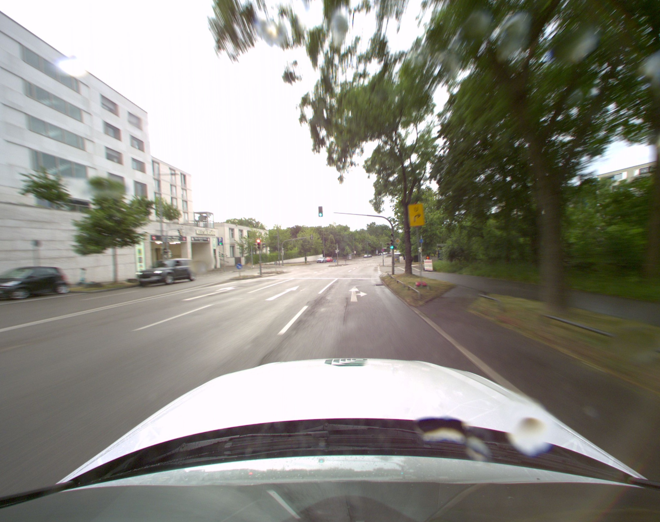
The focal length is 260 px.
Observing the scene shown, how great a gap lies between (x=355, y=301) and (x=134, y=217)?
61.0 ft

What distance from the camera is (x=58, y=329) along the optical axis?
633cm

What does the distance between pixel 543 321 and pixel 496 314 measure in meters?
1.23

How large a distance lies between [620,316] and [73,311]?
1513 cm

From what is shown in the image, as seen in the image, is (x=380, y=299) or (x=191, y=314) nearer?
(x=191, y=314)

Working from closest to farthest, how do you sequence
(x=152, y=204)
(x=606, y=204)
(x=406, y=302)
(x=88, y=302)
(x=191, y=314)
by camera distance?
(x=191, y=314)
(x=406, y=302)
(x=88, y=302)
(x=606, y=204)
(x=152, y=204)

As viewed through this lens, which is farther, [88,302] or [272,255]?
[272,255]

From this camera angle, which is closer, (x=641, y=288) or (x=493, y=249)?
(x=641, y=288)

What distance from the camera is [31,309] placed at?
10.3 metres

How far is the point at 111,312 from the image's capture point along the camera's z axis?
8148 millimetres

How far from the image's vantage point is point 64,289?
15421 millimetres

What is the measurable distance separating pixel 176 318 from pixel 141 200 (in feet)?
102

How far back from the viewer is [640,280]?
310 inches

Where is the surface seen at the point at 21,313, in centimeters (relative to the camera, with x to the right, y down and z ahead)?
(-1022, 173, 925)

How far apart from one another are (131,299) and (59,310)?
220 cm

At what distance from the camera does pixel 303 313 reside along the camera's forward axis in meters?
7.54

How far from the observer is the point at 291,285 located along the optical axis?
1526cm

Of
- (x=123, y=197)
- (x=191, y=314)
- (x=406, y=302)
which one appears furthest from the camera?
(x=123, y=197)

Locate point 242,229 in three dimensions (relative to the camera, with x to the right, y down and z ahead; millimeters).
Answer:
(-20032, -7070, 61618)

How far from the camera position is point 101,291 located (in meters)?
16.6

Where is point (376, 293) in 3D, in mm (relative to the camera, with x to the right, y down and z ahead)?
(2105, 1425, 11478)

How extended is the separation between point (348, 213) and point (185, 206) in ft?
247

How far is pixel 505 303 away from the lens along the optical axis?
6814mm
